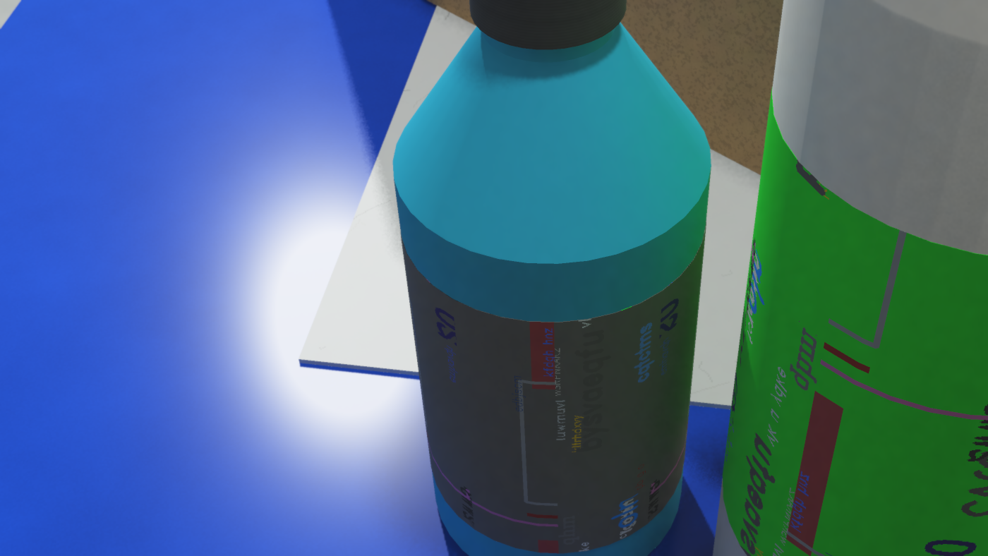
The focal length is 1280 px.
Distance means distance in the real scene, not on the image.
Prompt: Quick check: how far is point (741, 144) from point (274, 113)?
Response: Just about 17.3 cm.

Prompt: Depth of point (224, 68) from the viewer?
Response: Its depth is about 50.1 cm.

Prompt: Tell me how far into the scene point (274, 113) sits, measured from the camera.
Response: It's roughly 47.9 cm from the lens.

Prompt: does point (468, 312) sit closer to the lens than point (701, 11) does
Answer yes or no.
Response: Yes

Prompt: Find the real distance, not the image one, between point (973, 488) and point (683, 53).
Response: Somewhere around 23.5 cm.

